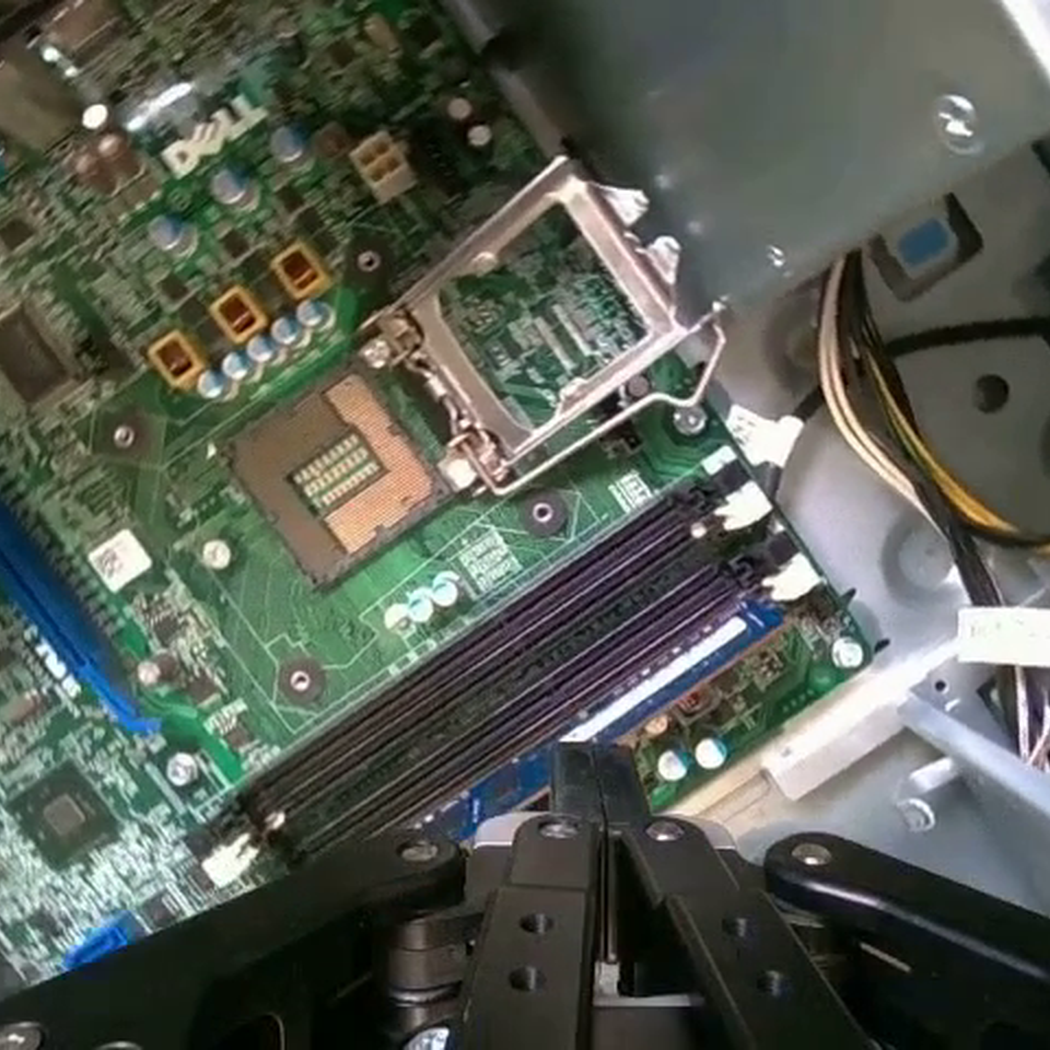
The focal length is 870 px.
(1) How broad is the CPU socket seen at (344,460) in millimetres? A rough figure will do.
Solution: Roughly 39 millimetres.
(2) What's the depth to the CPU socket seen at (344,460) in millimetres? A rough figure will do.
Solution: Roughly 216 millimetres.
(3) What is the depth value of the ram seen at (672,685) in millimetres? A rough figure will do.
Solution: Roughly 192 millimetres.
